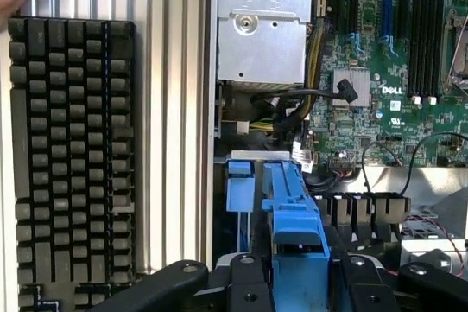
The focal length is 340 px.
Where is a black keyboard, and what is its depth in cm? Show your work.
Pixel: (73, 65)
Endpoints: (14, 179), (133, 179)
Span in the image = 133 - 14 = 119 px
Actual span ≈ 12.1 cm
Depth = focal length · actual span / span in the image = 340 · 12.1 / 119 = 34.6 cm
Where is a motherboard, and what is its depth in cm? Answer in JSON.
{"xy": [434, 52], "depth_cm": 41.0}
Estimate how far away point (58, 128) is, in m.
0.353
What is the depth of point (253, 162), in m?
0.265
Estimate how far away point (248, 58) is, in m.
0.240
